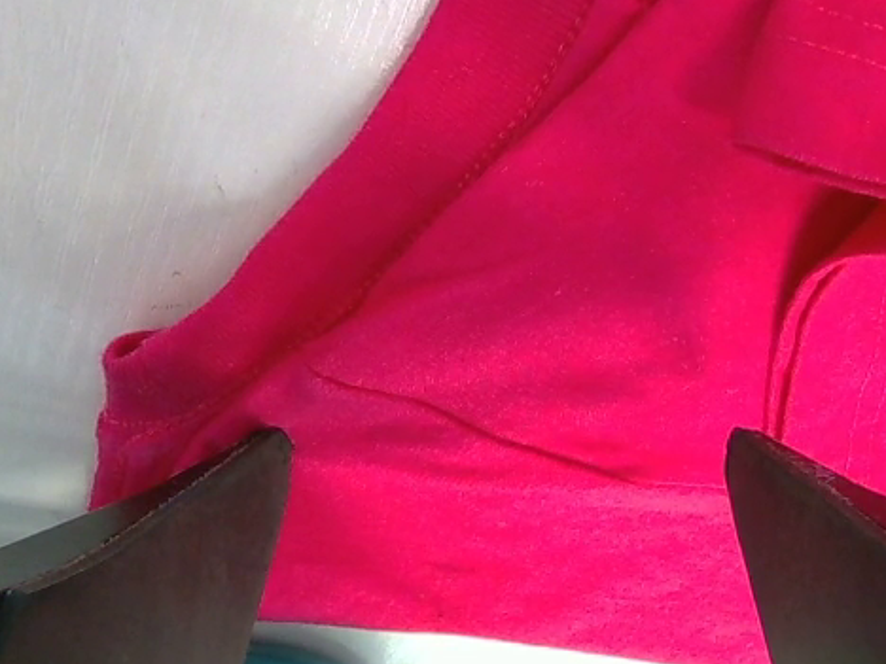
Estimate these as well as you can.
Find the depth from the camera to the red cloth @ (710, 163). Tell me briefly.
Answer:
It's 14.1cm away.
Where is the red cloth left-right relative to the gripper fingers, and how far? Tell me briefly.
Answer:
It's 4.0cm to the right.
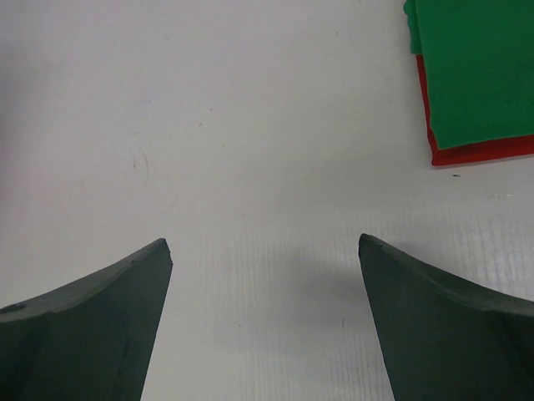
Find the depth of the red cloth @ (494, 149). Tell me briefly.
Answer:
It's 18.8cm away.
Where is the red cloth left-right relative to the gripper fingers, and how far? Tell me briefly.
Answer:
It's 13.3cm to the right.
